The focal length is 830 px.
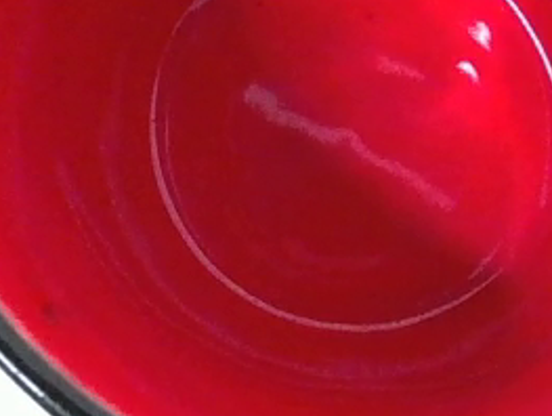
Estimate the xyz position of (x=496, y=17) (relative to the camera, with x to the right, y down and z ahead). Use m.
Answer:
(0.034, -0.029, 0.125)

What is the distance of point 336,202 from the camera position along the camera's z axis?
12.8 centimetres

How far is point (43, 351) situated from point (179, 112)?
66mm

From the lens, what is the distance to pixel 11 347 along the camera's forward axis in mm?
65

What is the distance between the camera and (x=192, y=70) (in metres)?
0.128

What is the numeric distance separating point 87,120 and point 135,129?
13 millimetres

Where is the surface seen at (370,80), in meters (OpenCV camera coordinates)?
(0.015, -0.020, 0.129)

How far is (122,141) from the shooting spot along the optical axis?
117 mm

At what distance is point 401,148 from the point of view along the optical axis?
0.128 m

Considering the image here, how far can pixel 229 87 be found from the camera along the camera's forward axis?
129 mm

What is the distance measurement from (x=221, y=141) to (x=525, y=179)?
47mm

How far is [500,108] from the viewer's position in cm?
12.6

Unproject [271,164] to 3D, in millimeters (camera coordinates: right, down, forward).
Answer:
(0, -7, 129)

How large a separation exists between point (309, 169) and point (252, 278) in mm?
19

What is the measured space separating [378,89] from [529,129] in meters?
0.024

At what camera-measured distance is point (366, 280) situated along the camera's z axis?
0.417 ft

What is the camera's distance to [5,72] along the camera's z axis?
9.0 centimetres
